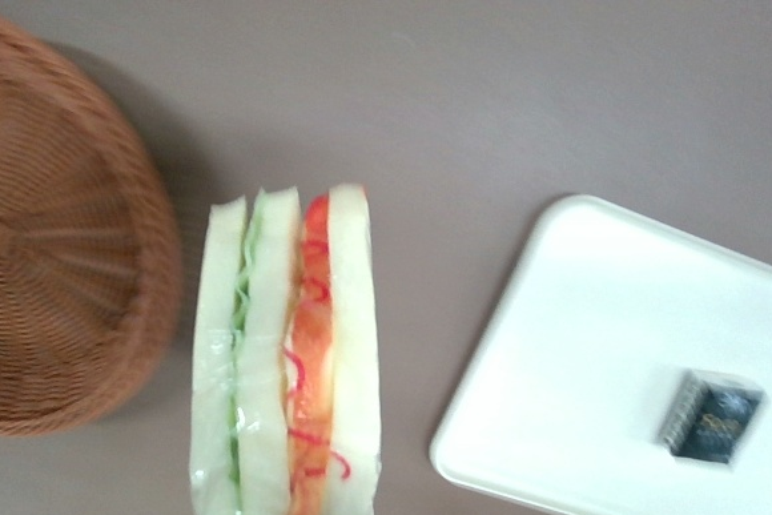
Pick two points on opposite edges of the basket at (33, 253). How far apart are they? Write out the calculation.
Physical size ≈ 26.0 cm
Opposite edges: (53, 51), (53, 429)
Size in pixels = 429 - 51 = 378 px
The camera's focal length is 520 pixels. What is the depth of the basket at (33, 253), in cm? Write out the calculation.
Depth = focal length · physical size / size in pixels = 520 · 26.0 / 378 = 35.8 cm
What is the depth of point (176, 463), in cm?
46.6
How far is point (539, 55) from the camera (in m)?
0.352
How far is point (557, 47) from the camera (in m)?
0.350
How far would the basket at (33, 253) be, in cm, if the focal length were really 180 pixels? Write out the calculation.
Depth = focal length · physical size / size in pixels = 180 · 26.0 / 378 = 12.4 cm
